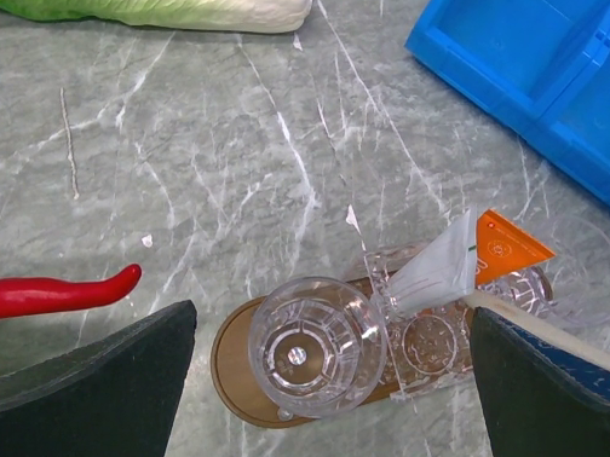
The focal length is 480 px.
from the fingertips, is the red chili under 40cm away
(yes/no) yes
Which way should I jog the tool to line it up with the orange toothpaste, left or right? right
How far forward along the approach axis does the orange toothpaste sit relative to the gripper's fingertips? roughly 10.3cm
